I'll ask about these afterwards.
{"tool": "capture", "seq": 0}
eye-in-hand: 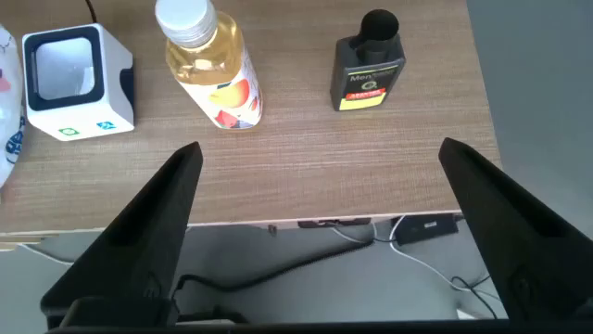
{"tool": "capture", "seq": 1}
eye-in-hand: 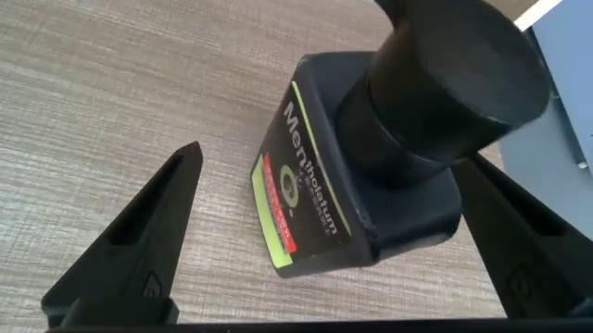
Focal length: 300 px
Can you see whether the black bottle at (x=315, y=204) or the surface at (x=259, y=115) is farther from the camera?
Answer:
the surface at (x=259, y=115)
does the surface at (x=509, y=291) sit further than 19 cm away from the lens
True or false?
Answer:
false
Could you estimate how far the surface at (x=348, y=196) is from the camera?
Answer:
approx. 7.4 cm
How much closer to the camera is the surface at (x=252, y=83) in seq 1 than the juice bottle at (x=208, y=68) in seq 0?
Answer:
3.5 cm
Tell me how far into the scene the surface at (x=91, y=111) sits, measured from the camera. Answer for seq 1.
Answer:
approx. 15.6 cm
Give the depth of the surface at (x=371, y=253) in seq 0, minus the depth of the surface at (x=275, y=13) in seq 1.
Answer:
79.2 cm
